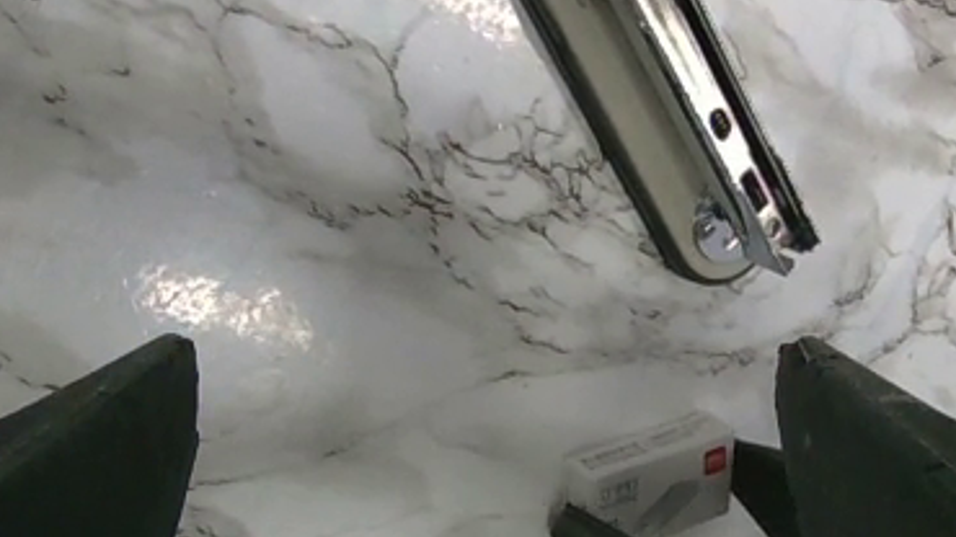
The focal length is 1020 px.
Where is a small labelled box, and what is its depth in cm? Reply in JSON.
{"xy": [660, 481], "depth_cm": 30.6}
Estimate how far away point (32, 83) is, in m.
0.20
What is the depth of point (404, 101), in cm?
24.5
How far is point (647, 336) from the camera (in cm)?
30.8
